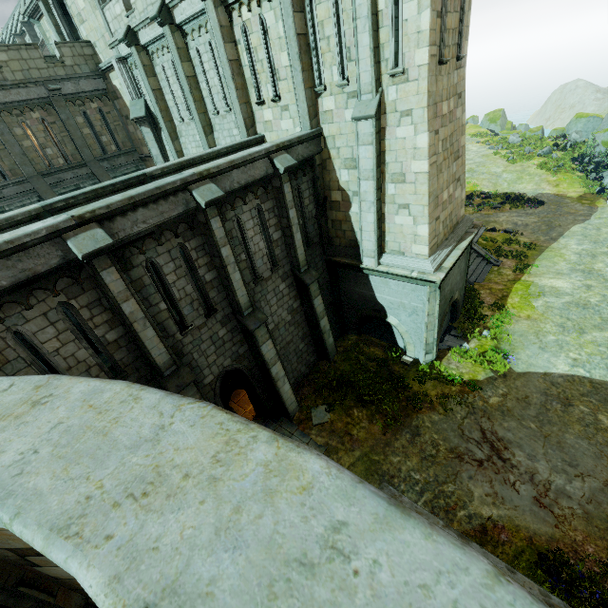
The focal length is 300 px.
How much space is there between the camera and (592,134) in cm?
3188

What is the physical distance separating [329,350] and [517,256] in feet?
50.0

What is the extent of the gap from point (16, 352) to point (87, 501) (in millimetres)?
7440

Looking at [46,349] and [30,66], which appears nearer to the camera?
[46,349]

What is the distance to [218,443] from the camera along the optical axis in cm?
150

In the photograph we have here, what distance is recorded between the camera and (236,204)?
9961 millimetres

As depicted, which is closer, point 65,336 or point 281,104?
point 65,336

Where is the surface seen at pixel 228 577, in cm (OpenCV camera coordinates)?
(-27, 96, 107)

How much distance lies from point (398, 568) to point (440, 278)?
1121cm

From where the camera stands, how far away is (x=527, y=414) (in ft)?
38.5

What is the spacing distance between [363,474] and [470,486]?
355 centimetres

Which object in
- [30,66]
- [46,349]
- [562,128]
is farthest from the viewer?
[562,128]

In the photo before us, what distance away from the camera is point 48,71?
16688 millimetres

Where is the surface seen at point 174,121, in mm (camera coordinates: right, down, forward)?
(-7312, -10311, 17141)

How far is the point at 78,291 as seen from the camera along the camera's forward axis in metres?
7.21

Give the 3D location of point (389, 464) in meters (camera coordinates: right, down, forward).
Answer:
(3.16, 5.94, 11.28)

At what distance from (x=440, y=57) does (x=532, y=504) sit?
13923 mm

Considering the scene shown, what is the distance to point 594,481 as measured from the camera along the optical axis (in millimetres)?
9648

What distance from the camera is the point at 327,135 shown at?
1170 centimetres

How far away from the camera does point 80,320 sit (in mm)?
7402

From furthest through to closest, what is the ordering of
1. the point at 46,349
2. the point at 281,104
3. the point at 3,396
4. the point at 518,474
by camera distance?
the point at 281,104
the point at 518,474
the point at 46,349
the point at 3,396

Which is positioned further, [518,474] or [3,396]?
[518,474]

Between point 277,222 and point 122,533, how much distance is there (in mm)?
11092
